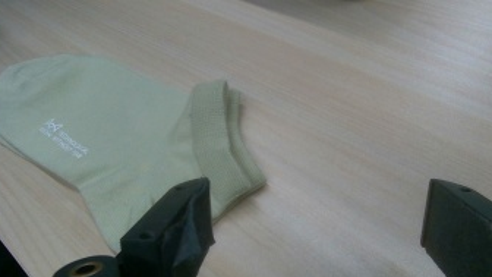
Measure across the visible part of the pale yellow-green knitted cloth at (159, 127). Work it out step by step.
True size ≈ 12.2 cm
Edges: (39, 165), (239, 103)
Apparent size = √((239 - 39)² + (165 - 103)²) = 209 px
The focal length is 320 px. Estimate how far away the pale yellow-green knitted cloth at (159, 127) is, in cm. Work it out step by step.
Depth = focal length · true size / apparent size = 320 · 12.2 / 209 = 18.7 cm
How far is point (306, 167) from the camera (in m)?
0.161
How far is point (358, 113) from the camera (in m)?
0.176
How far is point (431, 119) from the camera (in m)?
0.168
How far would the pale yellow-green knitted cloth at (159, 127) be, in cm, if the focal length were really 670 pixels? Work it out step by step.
Depth = focal length · true size / apparent size = 670 · 12.2 / 209 = 39.1 cm
